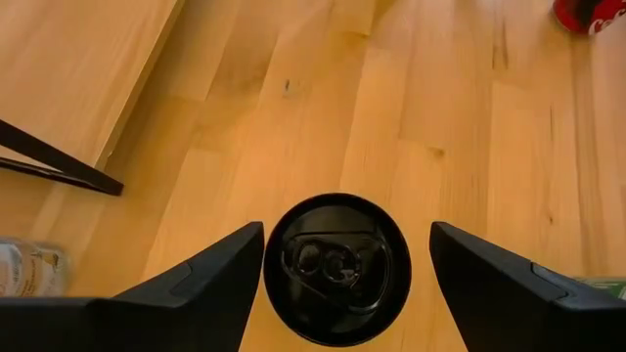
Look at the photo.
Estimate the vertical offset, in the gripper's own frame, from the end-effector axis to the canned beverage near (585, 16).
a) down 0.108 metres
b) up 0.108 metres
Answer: b
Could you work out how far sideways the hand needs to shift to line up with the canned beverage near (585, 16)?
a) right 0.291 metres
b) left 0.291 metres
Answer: a
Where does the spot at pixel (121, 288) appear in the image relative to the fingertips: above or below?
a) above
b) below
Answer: b
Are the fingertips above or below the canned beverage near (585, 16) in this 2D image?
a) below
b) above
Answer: a
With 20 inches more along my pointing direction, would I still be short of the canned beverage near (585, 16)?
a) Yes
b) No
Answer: b
